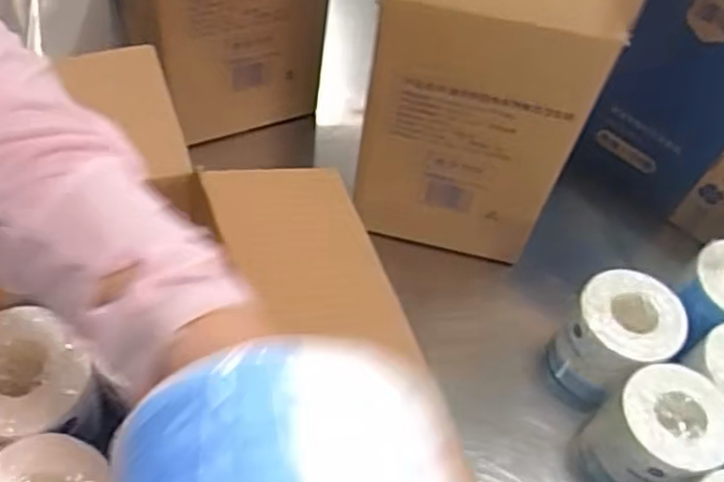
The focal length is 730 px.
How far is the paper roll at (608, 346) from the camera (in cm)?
75.1
